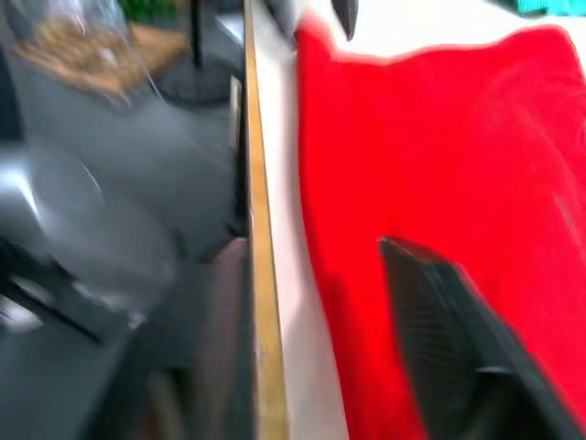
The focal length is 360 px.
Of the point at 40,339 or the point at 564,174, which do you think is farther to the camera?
the point at 40,339

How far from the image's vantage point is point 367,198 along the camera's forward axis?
15.9 cm

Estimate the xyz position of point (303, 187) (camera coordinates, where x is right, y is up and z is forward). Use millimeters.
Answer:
(4, 13, 157)

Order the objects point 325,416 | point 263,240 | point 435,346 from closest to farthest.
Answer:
1. point 435,346
2. point 325,416
3. point 263,240

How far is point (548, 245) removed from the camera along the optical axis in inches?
5.64

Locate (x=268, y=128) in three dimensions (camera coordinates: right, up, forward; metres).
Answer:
(-0.013, 0.047, 0.189)

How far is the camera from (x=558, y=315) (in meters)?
0.123

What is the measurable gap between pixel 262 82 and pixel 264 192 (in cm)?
8.8

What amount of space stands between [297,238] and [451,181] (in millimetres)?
81

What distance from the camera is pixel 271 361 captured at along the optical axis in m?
0.115

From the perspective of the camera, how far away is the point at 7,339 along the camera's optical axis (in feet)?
2.488

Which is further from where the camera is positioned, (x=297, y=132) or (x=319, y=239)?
(x=297, y=132)

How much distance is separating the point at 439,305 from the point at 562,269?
0.337 ft

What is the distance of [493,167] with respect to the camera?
173 millimetres

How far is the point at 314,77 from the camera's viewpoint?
8.00 inches

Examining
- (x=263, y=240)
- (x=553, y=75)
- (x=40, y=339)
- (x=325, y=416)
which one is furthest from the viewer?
(x=40, y=339)

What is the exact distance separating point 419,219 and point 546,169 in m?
0.079

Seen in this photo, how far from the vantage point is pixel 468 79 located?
9.02 inches

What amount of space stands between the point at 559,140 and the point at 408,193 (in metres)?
0.112

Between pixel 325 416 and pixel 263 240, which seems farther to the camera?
pixel 263 240

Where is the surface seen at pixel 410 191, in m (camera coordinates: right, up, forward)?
(0.053, 0.012, 0.161)

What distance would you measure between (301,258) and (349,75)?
0.457ft

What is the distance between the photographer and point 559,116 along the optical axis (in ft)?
0.699
